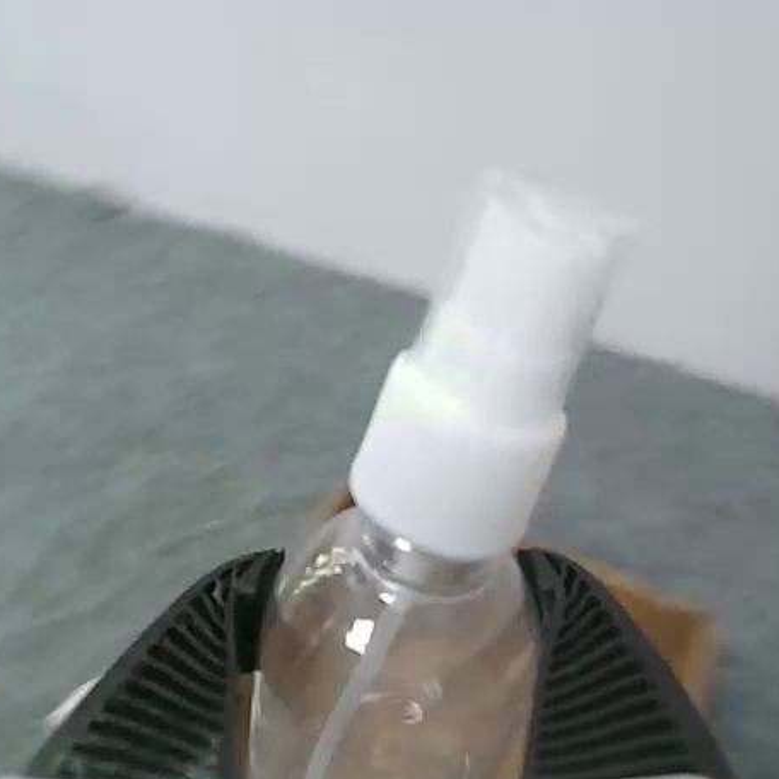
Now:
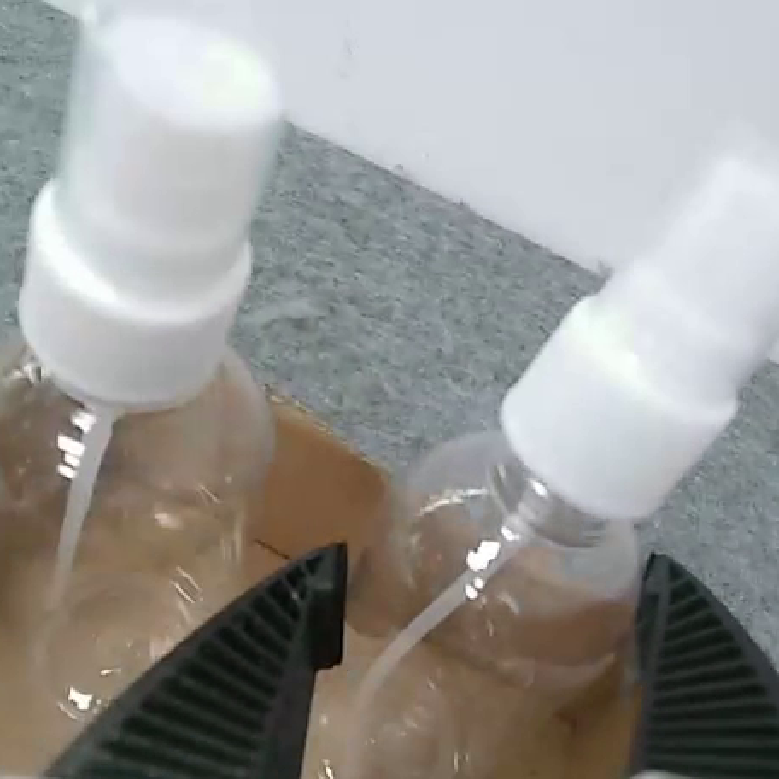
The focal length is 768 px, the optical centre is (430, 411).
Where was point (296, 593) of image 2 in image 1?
on the gripper
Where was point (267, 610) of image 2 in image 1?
on the gripper
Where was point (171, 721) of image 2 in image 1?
on the gripper
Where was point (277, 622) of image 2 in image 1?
on the gripper
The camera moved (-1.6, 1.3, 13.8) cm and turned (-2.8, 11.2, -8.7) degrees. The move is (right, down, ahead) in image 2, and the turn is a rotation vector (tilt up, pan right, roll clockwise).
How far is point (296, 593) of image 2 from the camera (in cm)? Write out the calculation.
Match in image 1: it moves with the camera, so can't triangulate
Depth ≈ 13.1 cm
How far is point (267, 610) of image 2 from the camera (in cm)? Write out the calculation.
Match in image 1: it moves with the camera, so can't triangulate
Depth ≈ 12.4 cm
